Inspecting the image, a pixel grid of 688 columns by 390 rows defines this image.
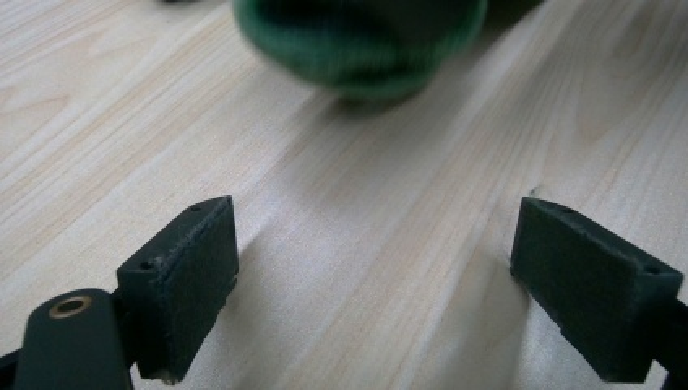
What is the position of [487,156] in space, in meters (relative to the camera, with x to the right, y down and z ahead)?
(0.050, -0.013, 0.122)

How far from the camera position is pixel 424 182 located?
0.117 metres

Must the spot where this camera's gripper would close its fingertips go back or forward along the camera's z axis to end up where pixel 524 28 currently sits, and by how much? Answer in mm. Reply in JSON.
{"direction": "forward", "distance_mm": 40}

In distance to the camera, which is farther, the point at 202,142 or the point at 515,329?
the point at 202,142

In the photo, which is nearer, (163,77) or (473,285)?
(473,285)

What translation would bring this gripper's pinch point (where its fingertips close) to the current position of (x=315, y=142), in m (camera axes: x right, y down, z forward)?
(-0.020, -0.026, 0.011)

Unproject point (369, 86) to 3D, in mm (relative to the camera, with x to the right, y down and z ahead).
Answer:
(8, -34, 111)

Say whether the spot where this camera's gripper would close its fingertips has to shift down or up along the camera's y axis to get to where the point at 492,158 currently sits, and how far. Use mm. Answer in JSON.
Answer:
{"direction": "up", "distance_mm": 20}

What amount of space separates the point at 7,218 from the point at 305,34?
0.111 m

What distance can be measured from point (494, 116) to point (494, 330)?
0.076m

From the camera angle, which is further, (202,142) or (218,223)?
(202,142)

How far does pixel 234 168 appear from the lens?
0.120m

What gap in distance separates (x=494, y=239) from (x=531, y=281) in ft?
0.088

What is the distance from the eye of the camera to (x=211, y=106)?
13.2cm

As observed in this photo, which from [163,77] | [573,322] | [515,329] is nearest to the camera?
[573,322]

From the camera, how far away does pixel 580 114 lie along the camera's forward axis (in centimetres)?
13.1

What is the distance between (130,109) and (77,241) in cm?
5.2

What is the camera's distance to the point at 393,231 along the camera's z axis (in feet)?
0.359

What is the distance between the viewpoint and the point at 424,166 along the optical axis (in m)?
0.120

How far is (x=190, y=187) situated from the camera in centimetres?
11.6

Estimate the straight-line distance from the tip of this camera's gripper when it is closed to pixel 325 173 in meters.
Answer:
0.022

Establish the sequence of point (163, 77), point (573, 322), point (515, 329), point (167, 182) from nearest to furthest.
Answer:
point (573, 322) → point (515, 329) → point (167, 182) → point (163, 77)

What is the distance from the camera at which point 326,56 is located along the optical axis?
89mm

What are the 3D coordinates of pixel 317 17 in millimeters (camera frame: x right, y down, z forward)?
(-7, -46, 90)

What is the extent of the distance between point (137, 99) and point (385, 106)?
9.5cm

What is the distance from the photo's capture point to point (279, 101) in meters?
0.133

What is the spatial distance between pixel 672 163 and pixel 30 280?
209mm
